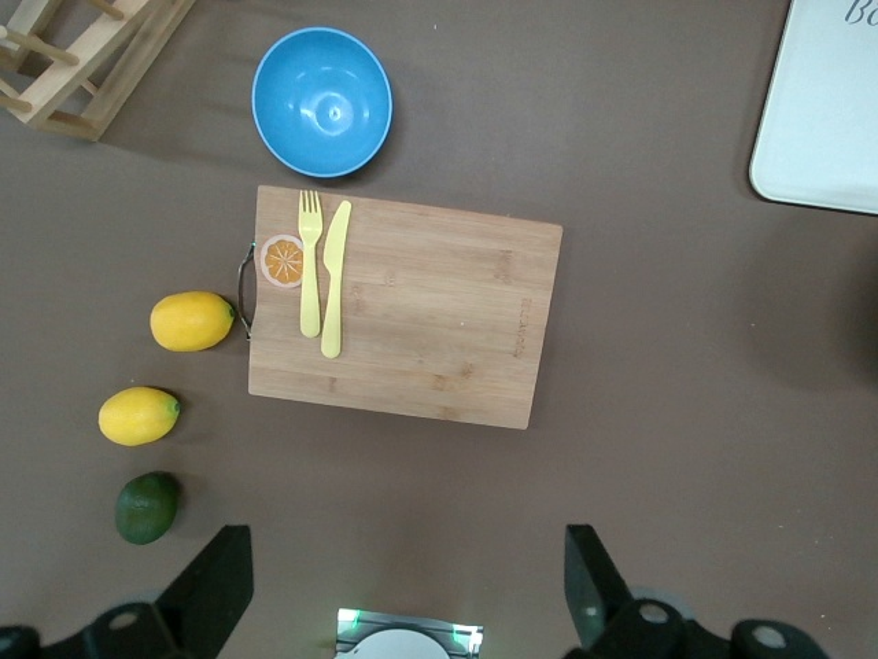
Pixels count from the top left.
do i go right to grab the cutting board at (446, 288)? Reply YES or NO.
YES
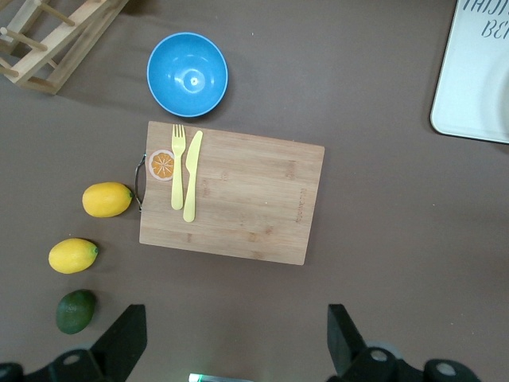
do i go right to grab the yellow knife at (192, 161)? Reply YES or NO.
NO
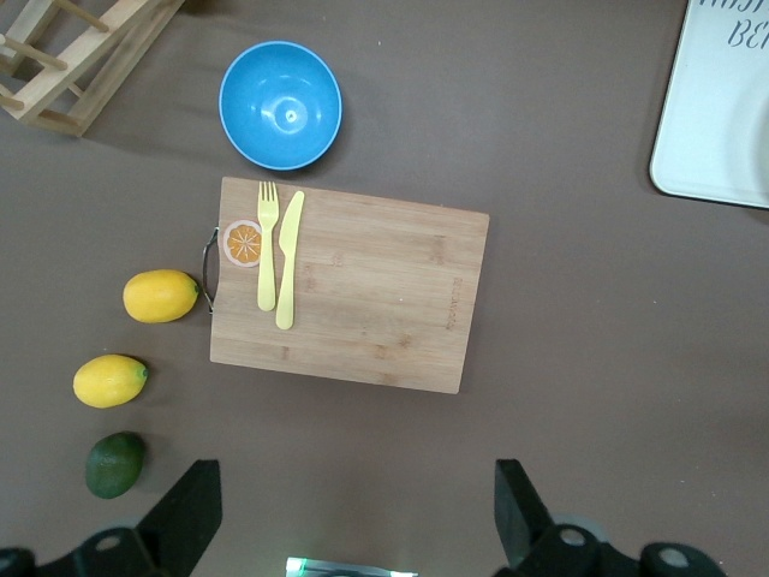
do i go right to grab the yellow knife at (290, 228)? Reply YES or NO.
NO
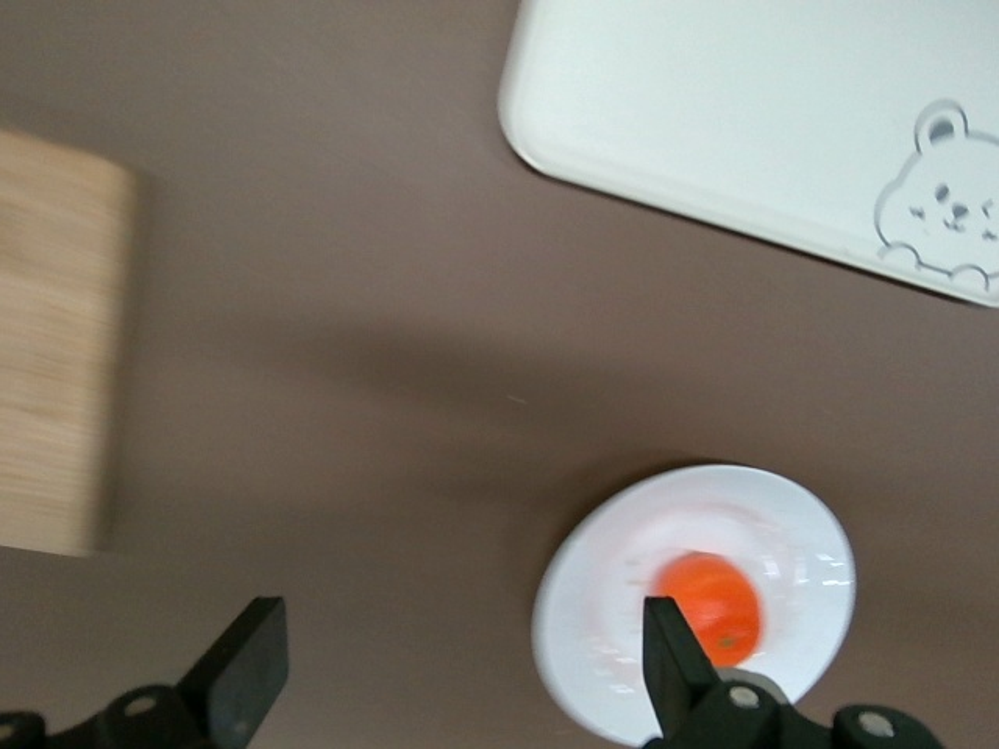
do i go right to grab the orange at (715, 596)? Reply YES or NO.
YES
